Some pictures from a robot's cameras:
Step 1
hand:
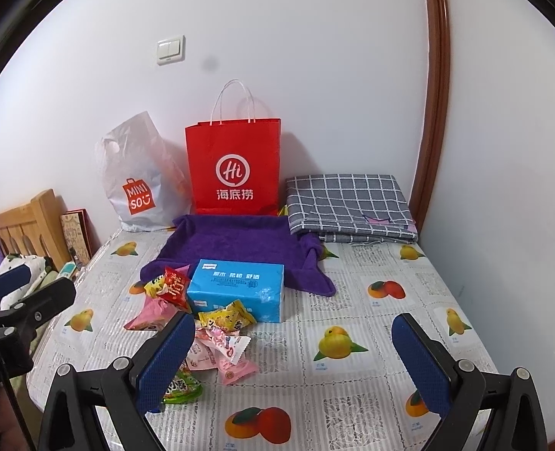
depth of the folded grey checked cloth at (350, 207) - 61.6 centimeters
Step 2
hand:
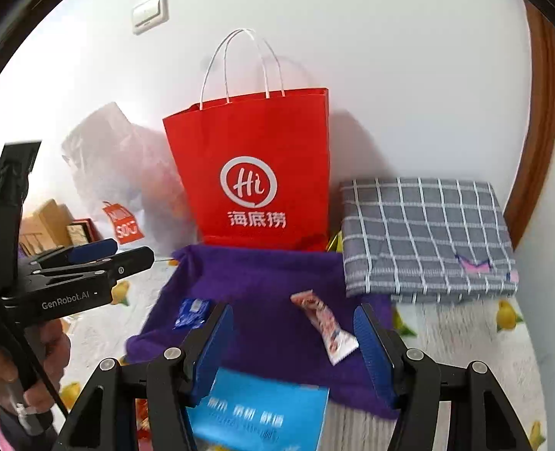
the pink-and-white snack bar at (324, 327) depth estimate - 27.7 centimeters
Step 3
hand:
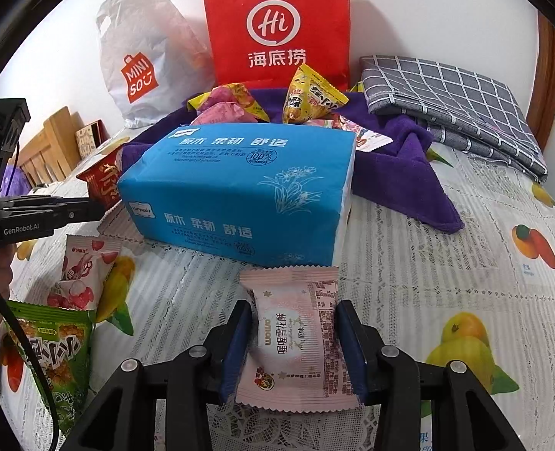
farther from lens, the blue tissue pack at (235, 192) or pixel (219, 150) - pixel (219, 150)
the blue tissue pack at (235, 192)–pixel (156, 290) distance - 8.9 centimeters
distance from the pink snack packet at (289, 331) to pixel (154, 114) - 49.1 centimeters
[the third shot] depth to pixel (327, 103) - 24.0 centimeters
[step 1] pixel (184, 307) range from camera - 34.2 centimeters
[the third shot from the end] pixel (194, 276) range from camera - 38.1 centimeters
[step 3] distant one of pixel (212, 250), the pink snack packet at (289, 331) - pixel (212, 250)
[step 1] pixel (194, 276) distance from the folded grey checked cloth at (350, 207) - 43.3 centimeters
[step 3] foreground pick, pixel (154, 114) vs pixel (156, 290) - pixel (156, 290)
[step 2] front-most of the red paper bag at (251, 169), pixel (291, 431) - pixel (291, 431)
